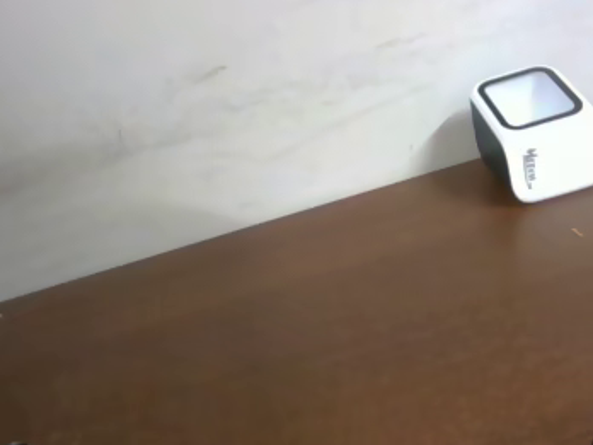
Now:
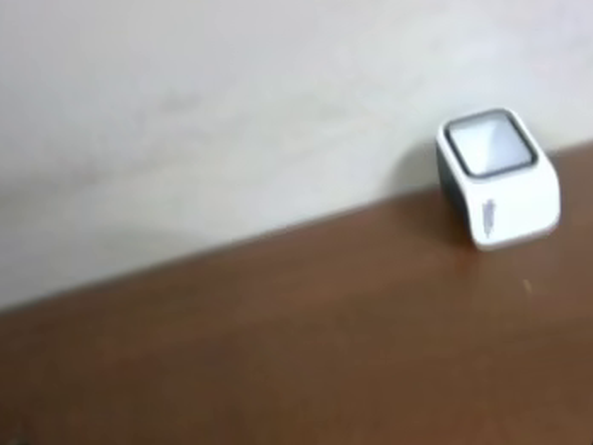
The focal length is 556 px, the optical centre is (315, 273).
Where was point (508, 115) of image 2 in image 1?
[549, 72]
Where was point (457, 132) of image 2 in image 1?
[493, 88]
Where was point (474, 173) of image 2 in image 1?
[513, 124]
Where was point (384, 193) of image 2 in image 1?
[421, 167]
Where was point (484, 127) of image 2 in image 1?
[523, 84]
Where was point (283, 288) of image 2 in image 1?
[311, 255]
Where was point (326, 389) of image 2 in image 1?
[352, 338]
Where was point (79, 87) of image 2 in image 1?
[110, 56]
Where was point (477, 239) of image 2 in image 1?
[519, 195]
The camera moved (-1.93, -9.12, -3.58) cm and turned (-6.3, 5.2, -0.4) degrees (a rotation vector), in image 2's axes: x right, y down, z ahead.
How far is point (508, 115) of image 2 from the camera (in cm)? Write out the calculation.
Match in image 1: (549, 72)
Lens distortion: small
Without the rotation = (549, 72) rotated by (6.3, -5.2, 0.4) degrees = (502, 10)
Disparity in y = 10 - 115 = -105 px
Pixels from centre = 10 - 273 = -263 px
Depth = (focal length * move down - pixels from centre * move ahead) / disparity = (556 * (-9.12) - (-263) * (-3.58)) / (-105) = (-5070.72 - 941.54) / (-105) = -6012.26 / (-105) = 57.3 cm
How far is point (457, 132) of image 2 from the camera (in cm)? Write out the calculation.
Match in image 1: (493, 88)
Lens distortion: small
Without the rotation = (493, 88) rotated by (6.3, -5.2, 0.4) degrees = (447, 24)
Disparity in y = 24 - 132 = -108 px
Pixels from centre = 24 - 273 = -249 px
Depth = (focal length * move down - pixels from centre * move ahead) / disparity = (556 * (-9.12) - (-249) * (-3.58)) / (-108) = (-5070.72 - 891.42) / (-108) = -5962.14 / (-108) = 55.2 cm
